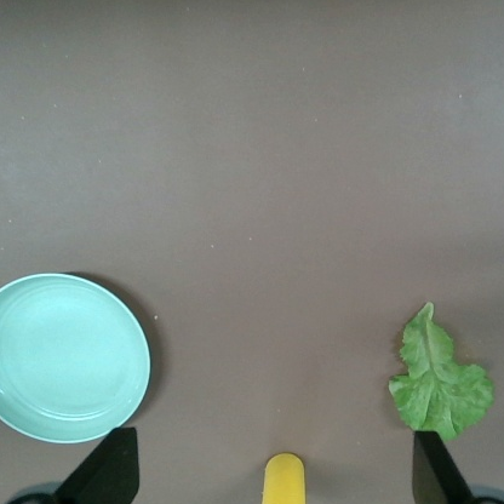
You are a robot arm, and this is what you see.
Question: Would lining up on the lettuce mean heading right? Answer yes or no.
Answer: yes

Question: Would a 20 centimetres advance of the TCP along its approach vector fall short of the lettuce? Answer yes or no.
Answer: yes

